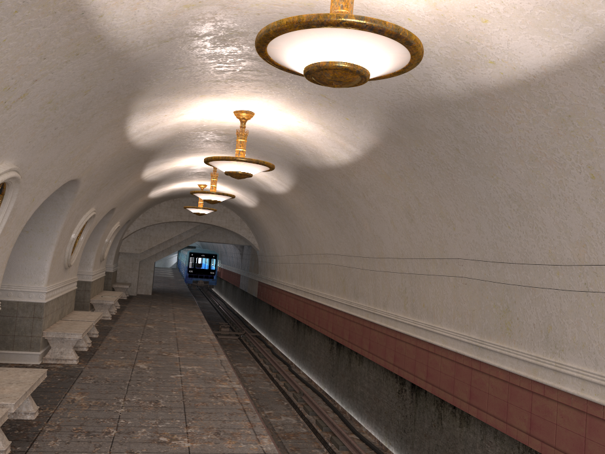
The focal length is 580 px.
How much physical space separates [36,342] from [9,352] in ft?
1.35

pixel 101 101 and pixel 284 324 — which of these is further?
pixel 284 324

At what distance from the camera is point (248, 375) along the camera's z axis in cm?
1523

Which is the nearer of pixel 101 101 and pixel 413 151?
pixel 101 101

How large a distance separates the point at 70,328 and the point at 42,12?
7.48 m

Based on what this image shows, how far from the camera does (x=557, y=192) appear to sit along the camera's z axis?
5115 millimetres

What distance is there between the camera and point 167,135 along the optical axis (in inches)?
360

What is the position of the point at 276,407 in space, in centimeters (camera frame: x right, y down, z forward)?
(-54, 379, 1223)

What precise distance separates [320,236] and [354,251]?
2.13 m

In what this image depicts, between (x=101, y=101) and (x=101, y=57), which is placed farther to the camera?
(x=101, y=101)

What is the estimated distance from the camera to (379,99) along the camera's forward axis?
6252mm

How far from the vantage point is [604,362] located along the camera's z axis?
5.03 metres

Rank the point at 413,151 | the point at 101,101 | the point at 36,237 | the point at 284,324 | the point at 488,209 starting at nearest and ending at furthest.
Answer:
the point at 101,101 → the point at 488,209 → the point at 413,151 → the point at 36,237 → the point at 284,324

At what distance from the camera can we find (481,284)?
6927 millimetres

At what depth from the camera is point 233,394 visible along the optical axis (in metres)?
8.31

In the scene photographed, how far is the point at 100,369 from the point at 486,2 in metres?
7.82

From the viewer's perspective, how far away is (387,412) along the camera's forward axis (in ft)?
32.1

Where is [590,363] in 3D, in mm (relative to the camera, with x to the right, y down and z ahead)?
(2557, 1209, 5189)

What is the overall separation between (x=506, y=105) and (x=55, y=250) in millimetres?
7372

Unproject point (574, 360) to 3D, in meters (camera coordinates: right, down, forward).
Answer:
(2.51, 1.23, 5.39)

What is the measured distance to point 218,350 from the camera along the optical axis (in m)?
11.8

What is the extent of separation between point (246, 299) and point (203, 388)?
737 inches

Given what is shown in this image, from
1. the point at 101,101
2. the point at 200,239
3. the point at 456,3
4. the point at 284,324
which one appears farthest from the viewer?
the point at 200,239
